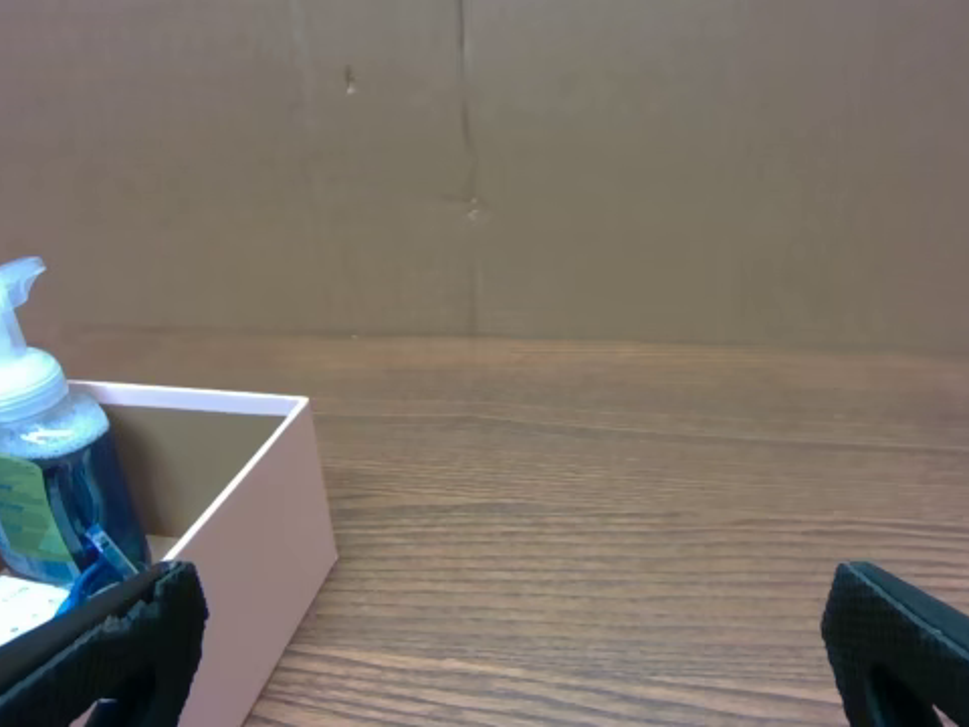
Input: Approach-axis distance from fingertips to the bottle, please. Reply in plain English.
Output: Along the gripper's pointing direction, the bottle lies ahead of the fingertips by 18.9 centimetres.
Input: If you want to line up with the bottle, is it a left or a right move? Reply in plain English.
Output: Measured against the claw, the bottle lies left.
